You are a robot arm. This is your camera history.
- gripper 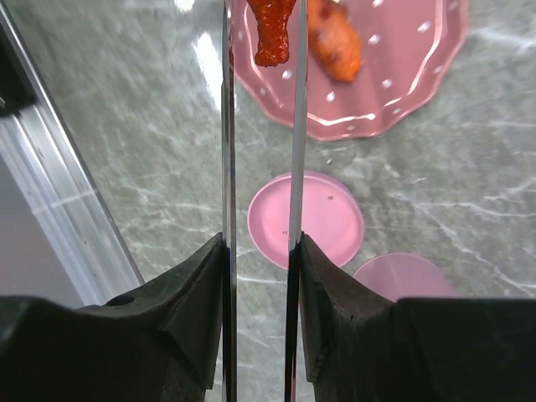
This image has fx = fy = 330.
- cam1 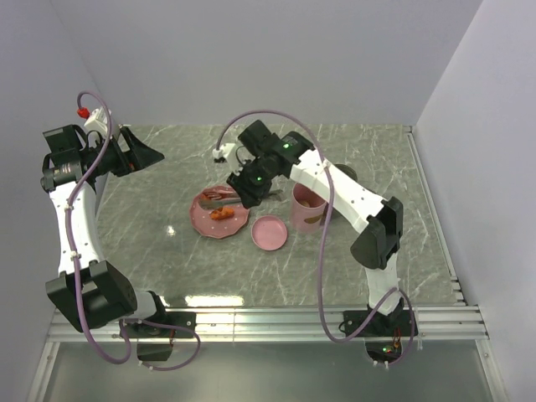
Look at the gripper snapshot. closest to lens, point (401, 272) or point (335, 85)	point (335, 85)
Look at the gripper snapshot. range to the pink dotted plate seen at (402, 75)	28.4 centimeters
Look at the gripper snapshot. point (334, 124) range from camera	30.2 centimeters
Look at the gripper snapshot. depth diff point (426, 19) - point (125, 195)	-10.0 centimeters
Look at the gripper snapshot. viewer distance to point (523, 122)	29.1 centimeters
